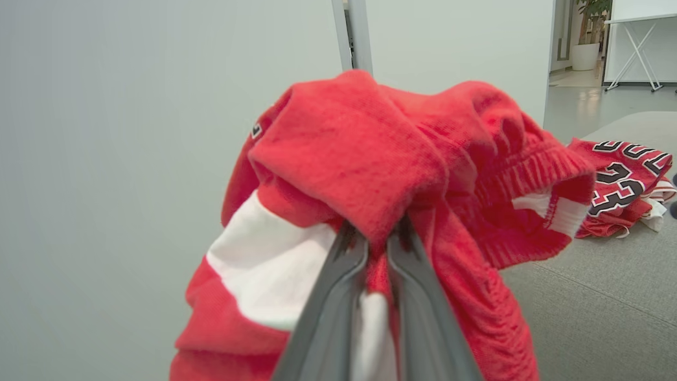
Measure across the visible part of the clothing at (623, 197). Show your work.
Actual span: about 13.1 cm
Edges: (619, 141), (627, 233)
Apparent span = sqrt((627 - 619)^2 + (233 - 141)^2) = 92 px
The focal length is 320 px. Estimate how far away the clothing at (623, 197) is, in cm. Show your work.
Distance from the camera = focal length * actual span / apparent span = 320 * 13.1 / 92 = 45.6 cm
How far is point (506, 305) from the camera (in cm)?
9.6
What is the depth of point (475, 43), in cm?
97.4
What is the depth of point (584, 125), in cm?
232.3
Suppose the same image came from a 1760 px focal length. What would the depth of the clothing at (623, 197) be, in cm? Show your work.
Distance from the camera = focal length * actual span / apparent span = 1760 * 13.1 / 92 = 250.6 cm
